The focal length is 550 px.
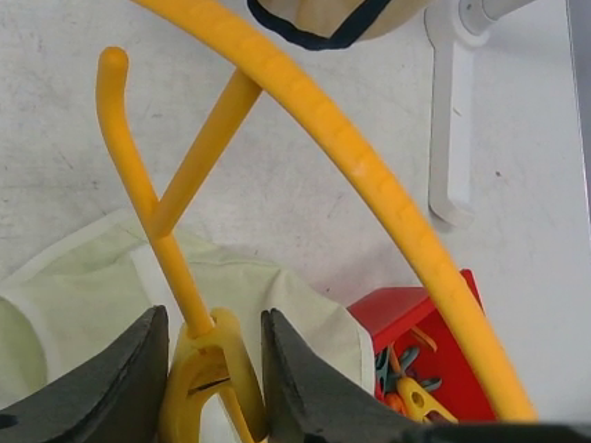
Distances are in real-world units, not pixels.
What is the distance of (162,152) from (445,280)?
25.9cm

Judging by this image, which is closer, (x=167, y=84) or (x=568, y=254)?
(x=167, y=84)

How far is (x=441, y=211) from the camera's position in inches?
18.43

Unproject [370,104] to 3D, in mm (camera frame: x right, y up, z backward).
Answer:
(59, 93, -447)

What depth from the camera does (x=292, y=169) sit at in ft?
1.279

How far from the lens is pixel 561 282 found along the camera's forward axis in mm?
600

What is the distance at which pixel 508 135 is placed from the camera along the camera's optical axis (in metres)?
0.564

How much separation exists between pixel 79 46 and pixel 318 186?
0.187 meters

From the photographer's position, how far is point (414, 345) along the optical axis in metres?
0.404

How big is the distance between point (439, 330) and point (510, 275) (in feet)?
0.591

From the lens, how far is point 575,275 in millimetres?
619

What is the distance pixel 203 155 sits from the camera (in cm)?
11.8

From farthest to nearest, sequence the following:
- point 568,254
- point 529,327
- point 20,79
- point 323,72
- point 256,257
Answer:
point 568,254, point 529,327, point 323,72, point 256,257, point 20,79

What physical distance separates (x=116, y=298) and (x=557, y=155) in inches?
20.09

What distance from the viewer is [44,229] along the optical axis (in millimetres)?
280

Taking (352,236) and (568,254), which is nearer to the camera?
(352,236)

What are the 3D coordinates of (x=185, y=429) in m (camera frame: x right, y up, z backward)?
(-0.027, -0.052, -0.130)

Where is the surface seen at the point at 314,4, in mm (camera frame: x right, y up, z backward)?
(7, 88, -230)

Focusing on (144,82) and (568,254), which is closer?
(144,82)

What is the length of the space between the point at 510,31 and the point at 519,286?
0.257 m

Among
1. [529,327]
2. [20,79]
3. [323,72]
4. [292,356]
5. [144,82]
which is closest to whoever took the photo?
[292,356]

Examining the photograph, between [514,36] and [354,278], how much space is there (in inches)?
13.27

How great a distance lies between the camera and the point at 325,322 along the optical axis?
33.3 centimetres
